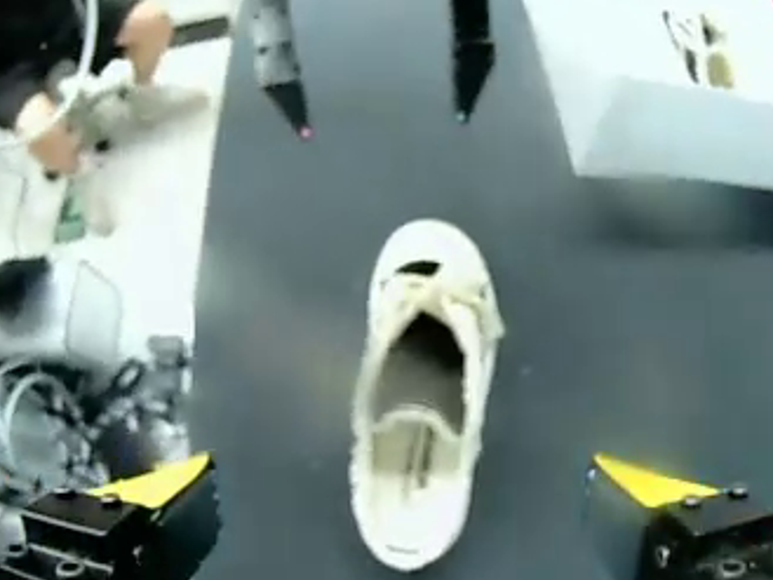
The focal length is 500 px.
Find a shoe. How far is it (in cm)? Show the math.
Pixel: (417, 398)
Opposite edges: (356, 386), (484, 405)
Span in the image = √((484 − 356)² + (405 − 386)²) = 129 px
Real span ≈ 8.1 cm
Depth = focal length × real span ÷ span in the image = 500 × 8.1 ÷ 129 = 31.4 cm
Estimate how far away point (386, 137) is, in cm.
48.7
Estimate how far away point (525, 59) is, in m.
0.529
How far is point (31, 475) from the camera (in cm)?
73.6
